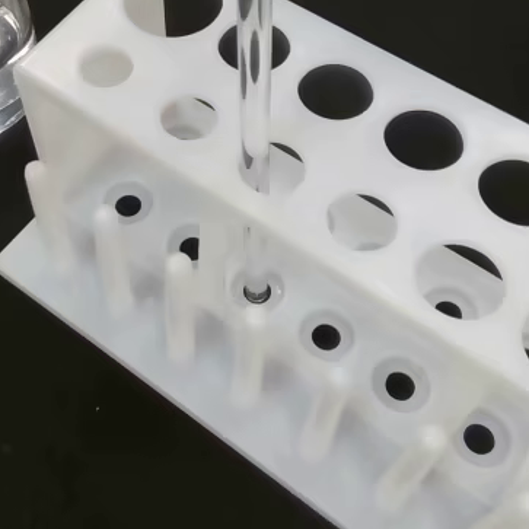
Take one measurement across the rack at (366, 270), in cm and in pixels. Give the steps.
Actual size ≈ 13.1 cm
Edge pixels: (247, 456), (442, 82)
Apparent size = sqrt((442 - 247)^2 + (456 - 82)^2) = 422 px
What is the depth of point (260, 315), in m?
0.243
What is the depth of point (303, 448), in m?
0.279
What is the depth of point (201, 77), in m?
0.259
